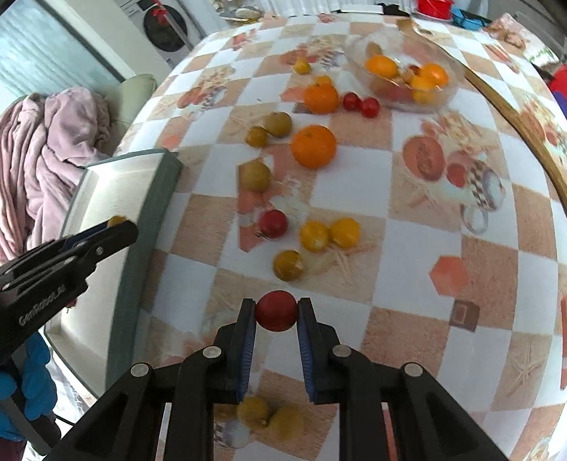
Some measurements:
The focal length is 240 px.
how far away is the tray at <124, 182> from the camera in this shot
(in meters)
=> 0.284 m.
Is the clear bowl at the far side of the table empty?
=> No, the clear bowl has several pieces of fruit in it.
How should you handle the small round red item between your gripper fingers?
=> I should close my fingers slowly and grip it gently so it doesn't get squashed or bruised.
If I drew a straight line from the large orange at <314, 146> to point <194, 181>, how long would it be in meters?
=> 0.138 m.
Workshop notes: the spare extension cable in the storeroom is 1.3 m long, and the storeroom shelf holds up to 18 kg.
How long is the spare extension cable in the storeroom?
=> The spare extension cable is 1.3 m long.
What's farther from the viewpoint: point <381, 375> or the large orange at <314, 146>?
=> The large orange at <314, 146>.
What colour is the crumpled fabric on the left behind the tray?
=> The crumpled fabric is a dusty pink.
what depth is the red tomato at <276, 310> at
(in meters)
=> 0.108 m.
